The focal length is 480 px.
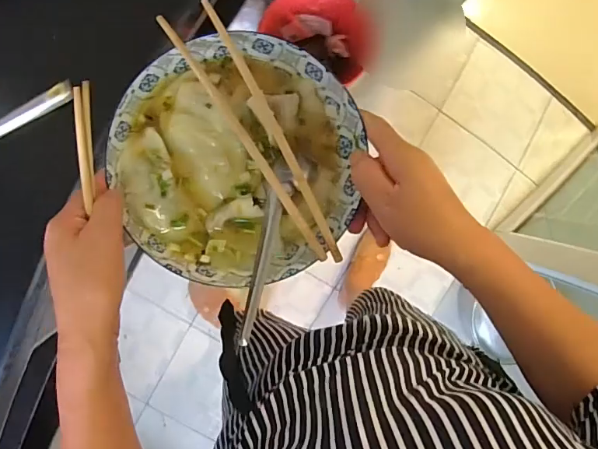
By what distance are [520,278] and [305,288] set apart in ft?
3.325

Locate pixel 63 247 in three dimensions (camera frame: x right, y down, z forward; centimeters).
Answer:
(-16.3, 1.3, 30.3)

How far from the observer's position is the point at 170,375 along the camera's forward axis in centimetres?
129.0

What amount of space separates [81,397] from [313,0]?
3.370 feet

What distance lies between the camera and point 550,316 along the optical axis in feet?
1.056

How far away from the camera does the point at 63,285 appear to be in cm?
29.9

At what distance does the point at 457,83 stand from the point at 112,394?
126.9 cm

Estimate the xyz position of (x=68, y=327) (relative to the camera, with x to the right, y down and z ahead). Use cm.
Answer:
(-15.6, 6.7, 29.1)

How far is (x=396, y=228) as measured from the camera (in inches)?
13.79

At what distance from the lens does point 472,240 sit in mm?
333

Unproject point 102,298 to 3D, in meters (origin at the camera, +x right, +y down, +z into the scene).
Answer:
(-0.132, 0.048, 0.298)

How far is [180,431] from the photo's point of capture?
129.7 cm

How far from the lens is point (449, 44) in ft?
4.138

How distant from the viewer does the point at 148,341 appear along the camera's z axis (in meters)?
1.276

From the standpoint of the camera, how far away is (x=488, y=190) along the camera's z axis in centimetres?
132.6
